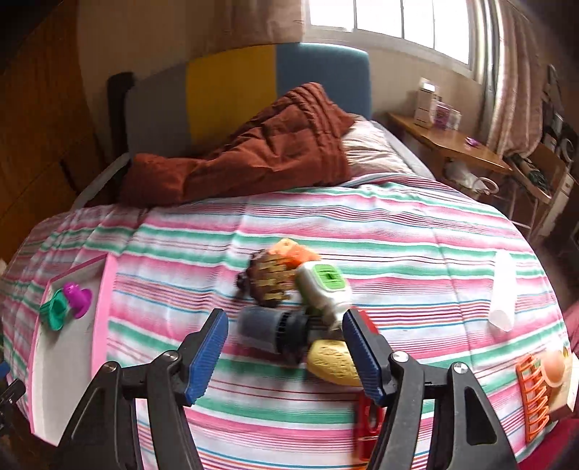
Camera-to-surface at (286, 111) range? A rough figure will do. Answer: 435 millimetres.
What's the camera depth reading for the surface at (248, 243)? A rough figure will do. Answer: 310 millimetres.
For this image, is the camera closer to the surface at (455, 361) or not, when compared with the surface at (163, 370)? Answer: No.
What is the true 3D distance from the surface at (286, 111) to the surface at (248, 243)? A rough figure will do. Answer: 337 millimetres.
